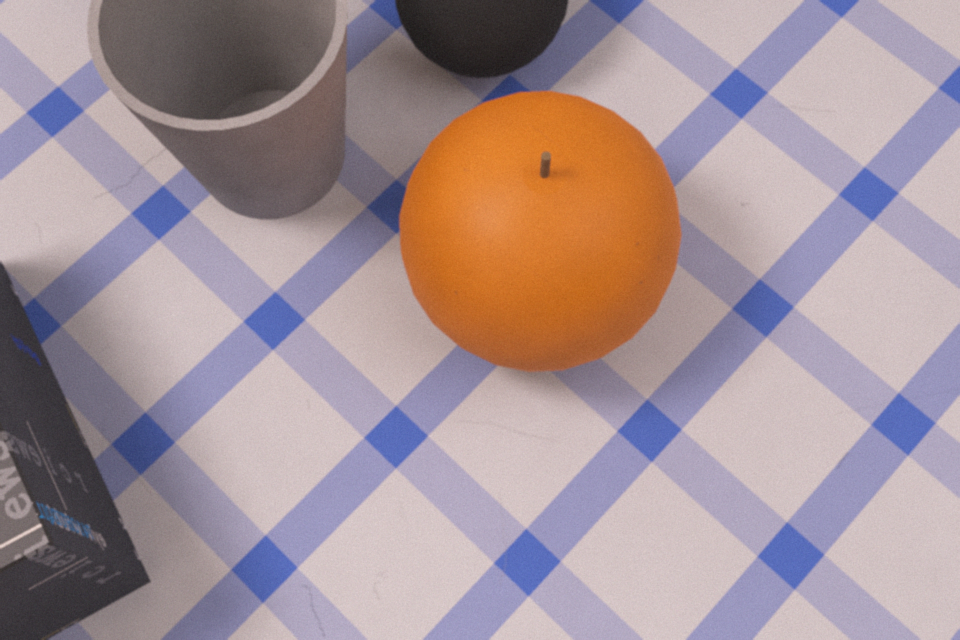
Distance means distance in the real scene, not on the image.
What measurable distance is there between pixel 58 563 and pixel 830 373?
0.228 metres

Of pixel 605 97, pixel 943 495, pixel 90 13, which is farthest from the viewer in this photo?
pixel 605 97

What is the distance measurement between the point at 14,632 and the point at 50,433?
0.053 m

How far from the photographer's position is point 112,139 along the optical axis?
1.247ft

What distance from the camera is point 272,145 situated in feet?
1.019

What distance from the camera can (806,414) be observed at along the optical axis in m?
0.346

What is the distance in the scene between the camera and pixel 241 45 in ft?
1.181

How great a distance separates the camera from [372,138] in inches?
14.92

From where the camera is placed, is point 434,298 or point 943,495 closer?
point 434,298

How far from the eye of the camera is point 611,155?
11.69 inches

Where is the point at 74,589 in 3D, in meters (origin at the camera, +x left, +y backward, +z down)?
(0.107, -0.297, 0.071)

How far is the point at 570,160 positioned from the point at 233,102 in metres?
0.141

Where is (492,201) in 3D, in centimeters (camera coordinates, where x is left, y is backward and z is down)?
(-0.3, -29.1, -3.1)

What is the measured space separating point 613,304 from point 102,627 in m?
0.174

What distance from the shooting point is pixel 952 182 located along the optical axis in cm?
37.1

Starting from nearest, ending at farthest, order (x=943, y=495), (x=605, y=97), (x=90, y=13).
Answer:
(x=90, y=13)
(x=943, y=495)
(x=605, y=97)

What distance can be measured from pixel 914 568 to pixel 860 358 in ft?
0.213

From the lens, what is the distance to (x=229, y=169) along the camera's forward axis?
0.321 metres

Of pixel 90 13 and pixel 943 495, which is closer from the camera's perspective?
pixel 90 13

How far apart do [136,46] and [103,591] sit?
0.507ft

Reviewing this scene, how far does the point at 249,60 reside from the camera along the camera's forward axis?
1.203 ft

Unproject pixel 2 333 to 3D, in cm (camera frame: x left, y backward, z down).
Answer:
(13.3, -31.5, 0.4)

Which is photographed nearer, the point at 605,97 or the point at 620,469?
the point at 620,469
